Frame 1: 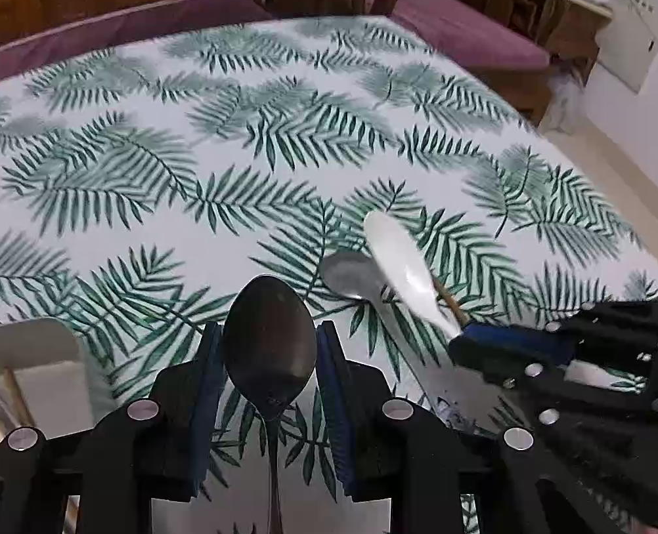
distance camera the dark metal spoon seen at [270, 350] I'd say 0.120 meters.
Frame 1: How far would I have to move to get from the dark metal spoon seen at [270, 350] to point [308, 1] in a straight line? Estimated: 0.853 meters.
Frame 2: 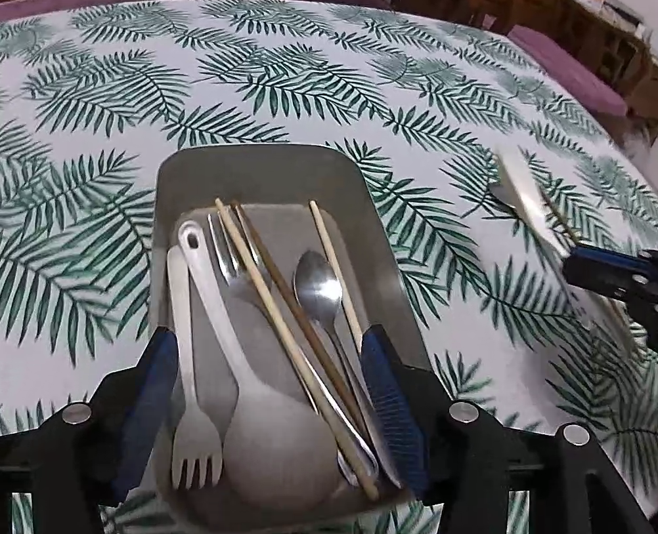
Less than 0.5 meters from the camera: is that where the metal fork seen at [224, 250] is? Yes
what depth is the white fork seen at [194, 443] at Close to 0.177 meters.
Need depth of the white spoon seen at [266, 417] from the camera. About 0.179 meters.
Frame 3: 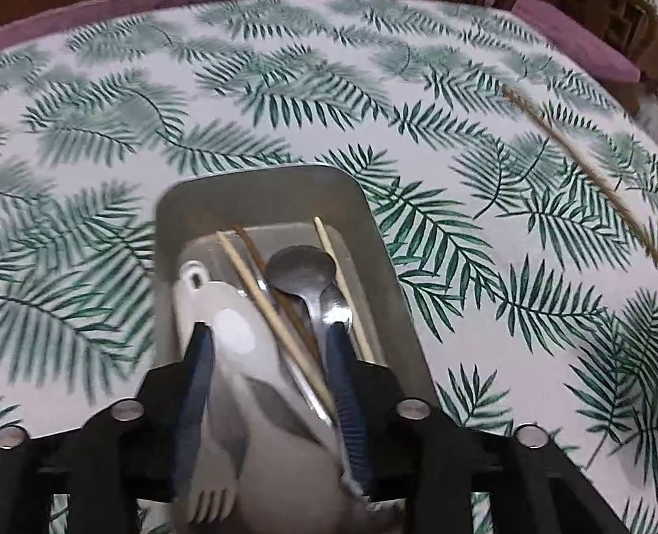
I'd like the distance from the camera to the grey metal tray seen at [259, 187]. The camera is 0.247 meters from the grey metal tray seen at [259, 187].
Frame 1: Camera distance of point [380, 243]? I'd say 0.205 meters.
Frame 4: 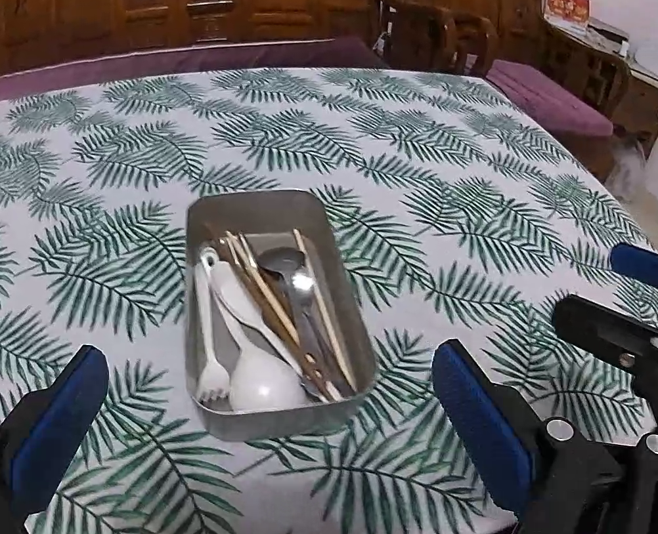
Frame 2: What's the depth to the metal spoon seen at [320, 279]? Depth: 0.253 meters.
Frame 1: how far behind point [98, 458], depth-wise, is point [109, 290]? It's 0.192 meters farther away.
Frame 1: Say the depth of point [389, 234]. I'd estimate 0.208 meters.
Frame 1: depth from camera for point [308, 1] Roughly 0.733 meters.
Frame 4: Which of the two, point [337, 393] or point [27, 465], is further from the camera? That would be point [337, 393].
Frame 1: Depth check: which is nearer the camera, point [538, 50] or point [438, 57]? Point [438, 57], by the look of it.
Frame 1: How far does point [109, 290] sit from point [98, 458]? About 0.223 meters apart.
